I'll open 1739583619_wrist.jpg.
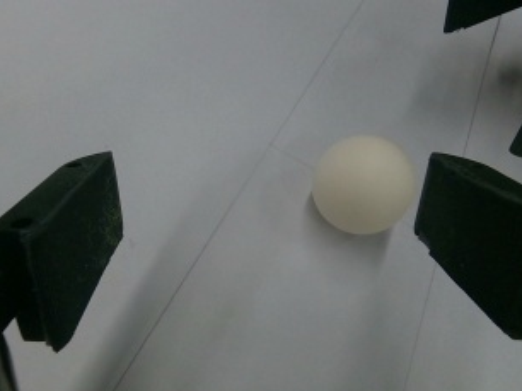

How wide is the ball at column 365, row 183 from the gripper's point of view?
about 3.9 centimeters
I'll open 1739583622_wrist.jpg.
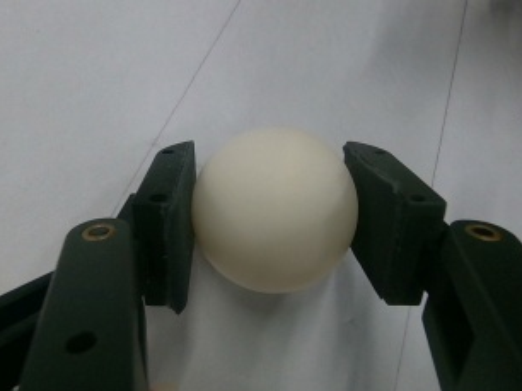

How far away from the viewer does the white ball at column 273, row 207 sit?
about 6.7 centimeters
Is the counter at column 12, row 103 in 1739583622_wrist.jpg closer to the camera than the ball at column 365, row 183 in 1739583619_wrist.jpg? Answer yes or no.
yes
